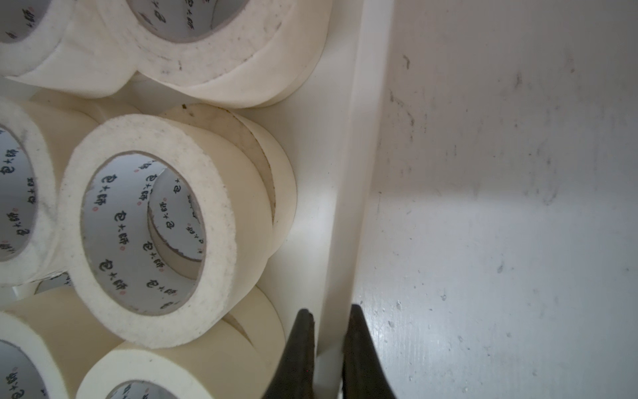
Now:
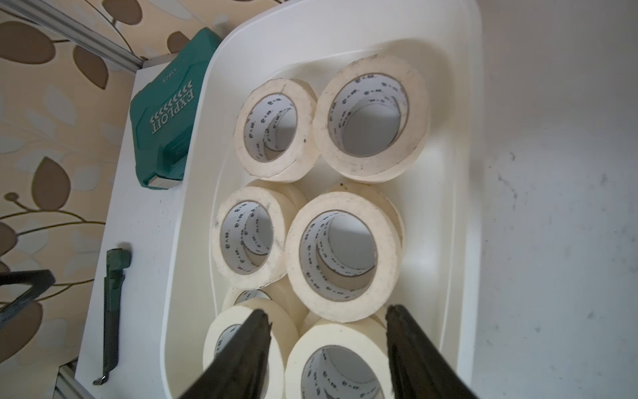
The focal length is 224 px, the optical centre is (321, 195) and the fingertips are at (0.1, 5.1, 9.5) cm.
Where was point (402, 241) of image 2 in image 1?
[276, 210]
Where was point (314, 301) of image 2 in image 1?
[109, 311]
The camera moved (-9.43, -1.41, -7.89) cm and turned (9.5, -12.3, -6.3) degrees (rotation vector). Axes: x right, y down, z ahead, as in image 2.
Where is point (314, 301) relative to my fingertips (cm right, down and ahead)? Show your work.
Match in image 1: (109, 311)
Lens distortion: small
With the camera's turn undone = (109, 311) rotated by (-9.5, 12.3, 6.3) degrees = (161, 317)
Parallax in x = 161 - 314 = -153 px
Pixels from centre = 161 - 321 = -160 px
Depth = (focal length * move right - pixels from centre * move ahead) / parallax = (224 * (-9.43) - (-160) * (-7.89)) / (-153) = (-2112.32 - 1262.4) / (-153) = -3374.72 / (-153) = 22.1 cm
Right of the camera ~ -0.6 cm
Down from the camera ~ 9.7 cm
From the fingertips = (right, down, depth) - fingertips = (-0.6, 9.7, 22.1) - (0.1, 5.1, 9.5) = (-0.7, 4.6, 12.6) cm
Between the fingers? no
